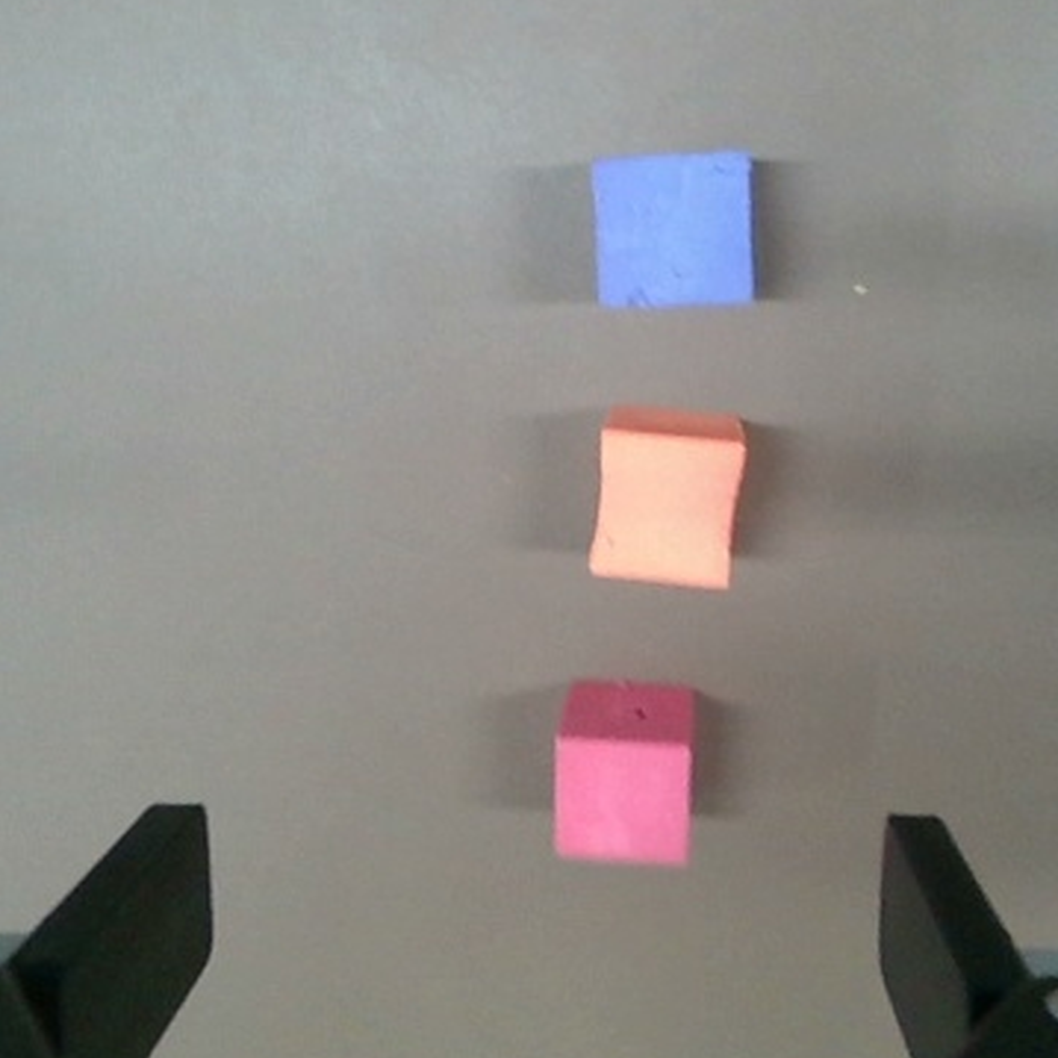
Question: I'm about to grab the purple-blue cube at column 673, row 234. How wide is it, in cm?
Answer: It measures about 6.1 cm.

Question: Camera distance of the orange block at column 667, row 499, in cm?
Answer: The camera is 47.6 cm from the orange block at column 667, row 499.

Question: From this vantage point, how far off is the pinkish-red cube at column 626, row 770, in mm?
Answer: The camera is 508 mm from the pinkish-red cube at column 626, row 770.

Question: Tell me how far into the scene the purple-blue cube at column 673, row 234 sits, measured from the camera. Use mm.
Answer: 449 mm from the camera.

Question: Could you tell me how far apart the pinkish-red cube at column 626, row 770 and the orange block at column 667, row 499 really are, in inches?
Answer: I get 5.0 in.

